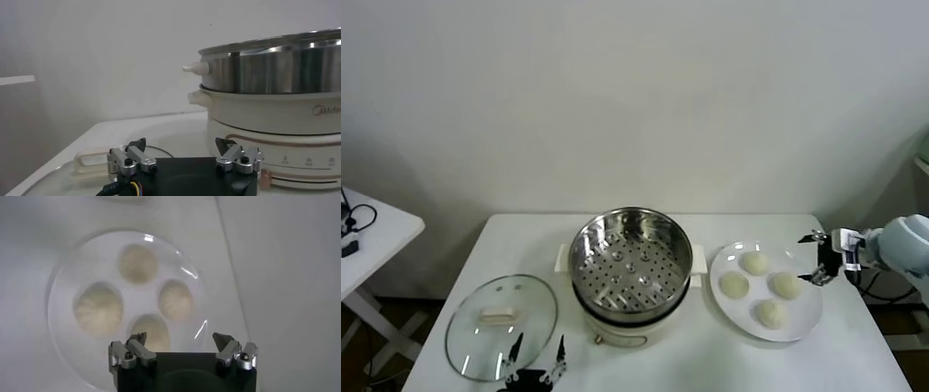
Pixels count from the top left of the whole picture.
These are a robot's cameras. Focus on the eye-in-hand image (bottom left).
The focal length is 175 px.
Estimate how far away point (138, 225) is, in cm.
39.0
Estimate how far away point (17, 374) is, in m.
0.26
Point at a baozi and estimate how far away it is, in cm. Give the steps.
Location: (139, 264)
Edge pixels: (118, 264), (157, 264)
Apparent size = 157 - 118 = 39 px
Physical size ≈ 8.3 cm
Distance from the camera = focal length * physical size / apparent size = 175 * 8.3 / 39 = 37.2 cm
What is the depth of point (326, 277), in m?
0.34
